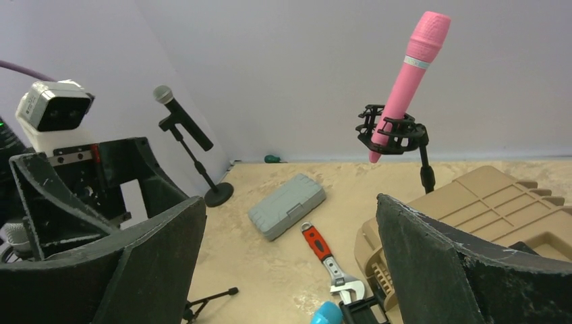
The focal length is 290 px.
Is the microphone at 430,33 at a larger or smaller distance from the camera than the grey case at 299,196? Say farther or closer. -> Closer.
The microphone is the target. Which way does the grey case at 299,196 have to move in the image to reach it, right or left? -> Right.
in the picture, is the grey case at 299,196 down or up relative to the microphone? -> Down.
